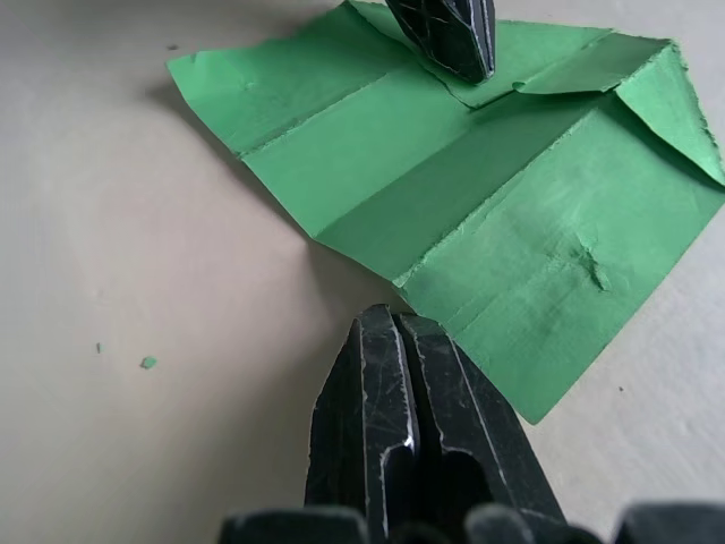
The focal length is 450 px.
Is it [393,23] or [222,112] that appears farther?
[393,23]

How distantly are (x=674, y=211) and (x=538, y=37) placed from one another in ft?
0.280

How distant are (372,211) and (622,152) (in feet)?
0.226

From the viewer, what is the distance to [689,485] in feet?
0.314

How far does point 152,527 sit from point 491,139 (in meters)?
0.128

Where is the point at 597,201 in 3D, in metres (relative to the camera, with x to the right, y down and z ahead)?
(0.060, -0.017, 0.113)

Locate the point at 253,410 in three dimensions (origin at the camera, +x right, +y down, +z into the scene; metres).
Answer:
(-0.024, 0.032, 0.099)

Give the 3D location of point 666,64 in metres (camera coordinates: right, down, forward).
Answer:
(0.087, -0.058, 0.126)

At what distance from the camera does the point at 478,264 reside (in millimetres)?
105

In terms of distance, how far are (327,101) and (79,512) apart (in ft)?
0.415

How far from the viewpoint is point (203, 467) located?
9.2 centimetres

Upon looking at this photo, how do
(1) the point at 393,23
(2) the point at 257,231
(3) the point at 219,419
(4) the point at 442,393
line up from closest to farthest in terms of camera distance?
(4) the point at 442,393
(3) the point at 219,419
(2) the point at 257,231
(1) the point at 393,23

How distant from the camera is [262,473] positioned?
0.092 m

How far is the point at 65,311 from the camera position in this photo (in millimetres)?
107

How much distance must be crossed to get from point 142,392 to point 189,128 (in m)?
0.082

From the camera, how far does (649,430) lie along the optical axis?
101 mm

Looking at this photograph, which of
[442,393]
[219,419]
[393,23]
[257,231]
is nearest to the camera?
[442,393]

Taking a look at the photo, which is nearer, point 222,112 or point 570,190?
point 570,190

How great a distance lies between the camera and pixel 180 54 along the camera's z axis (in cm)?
15.3

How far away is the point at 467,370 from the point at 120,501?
74 millimetres

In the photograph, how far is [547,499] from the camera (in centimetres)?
5.5

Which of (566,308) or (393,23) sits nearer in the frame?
(566,308)

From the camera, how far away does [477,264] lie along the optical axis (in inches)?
4.12
